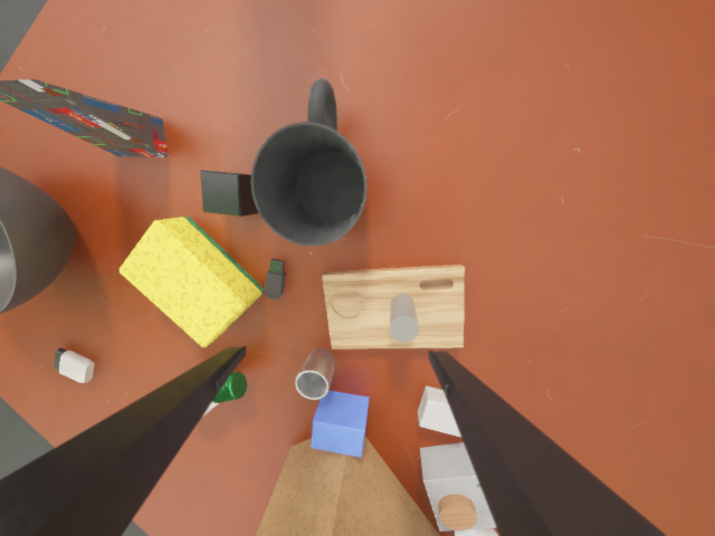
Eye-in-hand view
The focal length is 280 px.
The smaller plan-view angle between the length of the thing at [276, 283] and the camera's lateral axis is 79°.
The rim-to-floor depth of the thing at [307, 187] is 6.1cm.
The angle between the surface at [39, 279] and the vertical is 14°.
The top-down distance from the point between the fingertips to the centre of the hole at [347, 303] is 2.8cm.
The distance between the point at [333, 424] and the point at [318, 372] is 5.1cm.
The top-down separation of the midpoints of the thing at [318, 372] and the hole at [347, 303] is 7.4cm.
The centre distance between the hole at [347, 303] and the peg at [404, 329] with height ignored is 4.8cm.
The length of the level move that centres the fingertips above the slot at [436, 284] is 6.2cm.
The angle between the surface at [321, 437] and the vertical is 90°.
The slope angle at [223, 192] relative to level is 0°.
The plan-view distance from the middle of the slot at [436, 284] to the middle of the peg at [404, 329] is 3.4cm.
